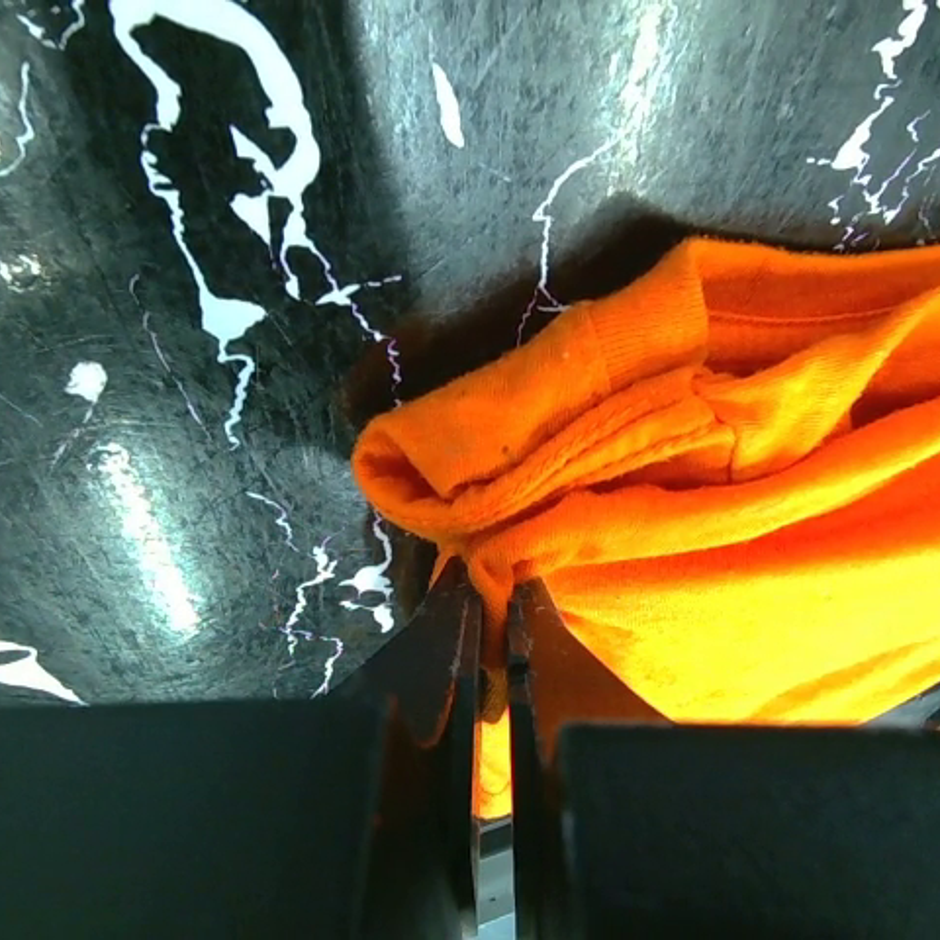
Input: Should you shift left or right to be lined up with the orange cloth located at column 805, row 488? Tell me briefly.
Output: Right, as far as I can tell.
Input: Could you estimate how far the orange cloth is from the camera? No need to be exact. Answer in a sentence.
Output: The camera is 13 centimeters from the orange cloth.
